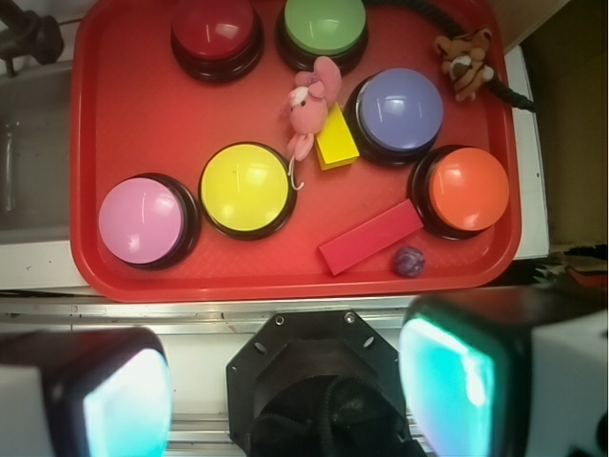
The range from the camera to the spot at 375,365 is 25.8 cm.
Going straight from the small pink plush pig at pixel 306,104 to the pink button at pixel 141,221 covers 16.4 cm.
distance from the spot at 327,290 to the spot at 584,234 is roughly 25.3 cm
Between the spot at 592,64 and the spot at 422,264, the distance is 24.5 cm.
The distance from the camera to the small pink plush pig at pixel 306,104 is 25.6 cm.
